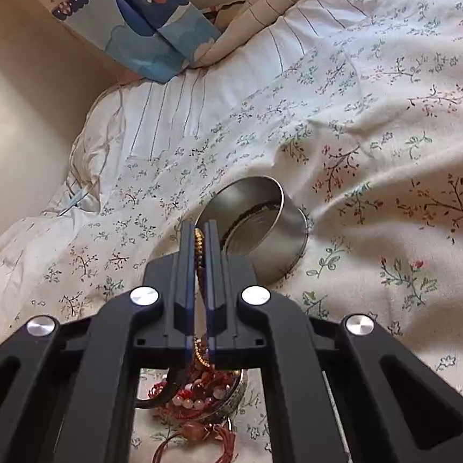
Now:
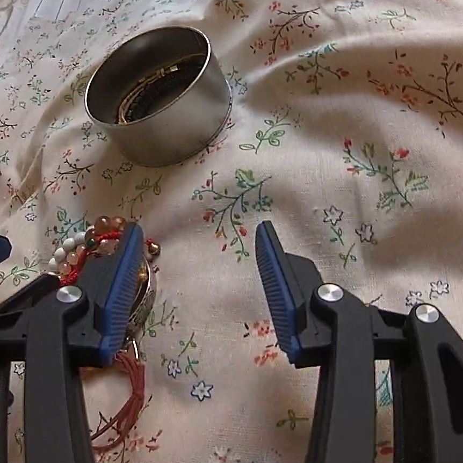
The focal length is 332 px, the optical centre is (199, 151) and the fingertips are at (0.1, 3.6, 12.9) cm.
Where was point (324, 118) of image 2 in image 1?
[366, 243]
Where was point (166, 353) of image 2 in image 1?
[250, 424]
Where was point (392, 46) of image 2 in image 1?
[409, 177]
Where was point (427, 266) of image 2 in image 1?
[442, 346]
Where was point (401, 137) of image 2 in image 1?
[418, 251]
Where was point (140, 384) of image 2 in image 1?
[231, 446]
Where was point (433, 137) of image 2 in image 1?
[444, 245]
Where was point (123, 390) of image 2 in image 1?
[217, 452]
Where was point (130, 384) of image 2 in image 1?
[223, 447]
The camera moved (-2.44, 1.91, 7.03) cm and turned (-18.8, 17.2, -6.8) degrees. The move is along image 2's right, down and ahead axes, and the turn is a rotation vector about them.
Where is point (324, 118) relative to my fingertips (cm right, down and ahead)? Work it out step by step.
Match in image 1: (366, 243)
Lens distortion: too large to triangulate
Depth by eye ≈ 18.0 cm
Right of the camera ≈ 7.1 cm
Down from the camera ≈ -1.9 cm
From the fingertips = (right, down, depth) - fingertips = (7.1, -1.9, 18.0) - (0.1, 3.6, 12.9) = (7.0, -5.5, 5.1) cm
Would the fingertips close on that exact spot? no
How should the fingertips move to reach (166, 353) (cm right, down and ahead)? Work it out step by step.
Match in image 1: (250, 424)
Lens distortion: too large to triangulate
Depth by eye ≈ 13.7 cm
Right of the camera ≈ -1.6 cm
Down from the camera ≈ 9.7 cm
From the fingertips = (right, down, depth) - fingertips = (-1.6, 9.7, 13.7) - (0.1, 3.6, 12.9) = (-1.7, 6.1, 0.8) cm
Would the fingertips close on that exact spot? no
